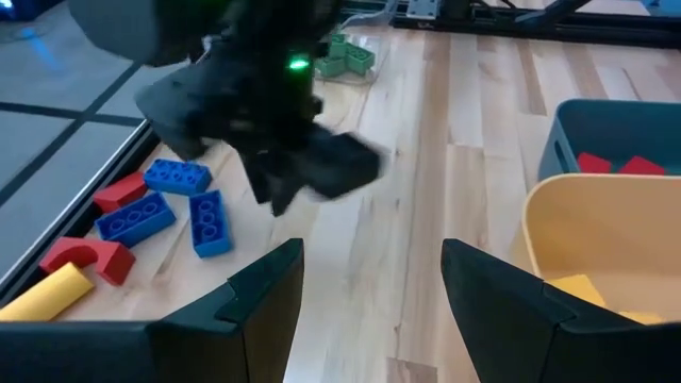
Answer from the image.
Prompt: Relative to the claw's center line in the wrist camera, how far up or down is the yellow cylinder at (46, 293) in cm? Round it.
Response: 12 centimetres down.

Prompt: Based on this wrist cam shot, is the yellow cylinder at (46, 293) left of where the TCP is now? Reply YES or NO.
Response: YES.

Prompt: Forward distance along the tool axis, fingertips to the yellow cylinder at (46, 293) in cm? Round it.
Response: Approx. 14 centimetres.

